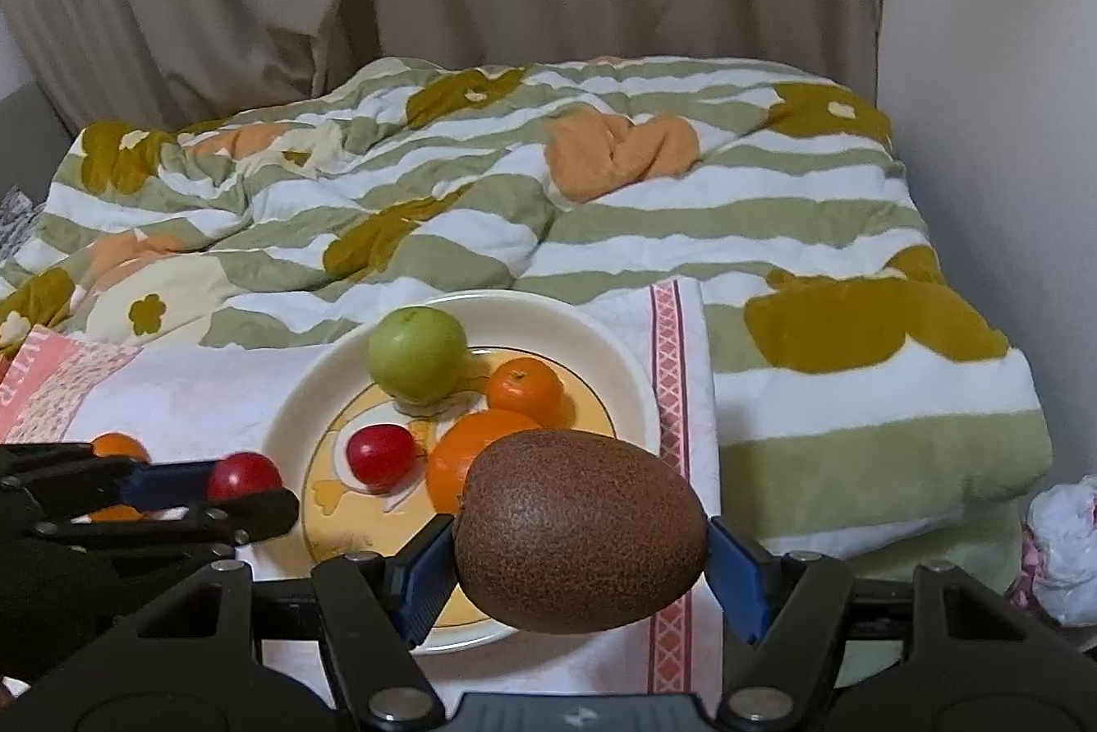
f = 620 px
<question>To push the plate located at x=334, y=400 off the nearer of the photo's left and right edges, which side of it do I poke, left or right?</question>
<answer>right</answer>
<question>Were the two exactly the same model, which would appear tinier in this gripper's view, the brown kiwi located at x=576, y=530 or the orange located at x=444, y=467?</question>
<answer>the orange</answer>
<question>By the rule that equal-sized things look smaller with distance, which of two equal-sized objects at these positions would seem largest, the orange located at x=444, y=467 or the brown kiwi located at x=576, y=530?</question>
<answer>the brown kiwi</answer>
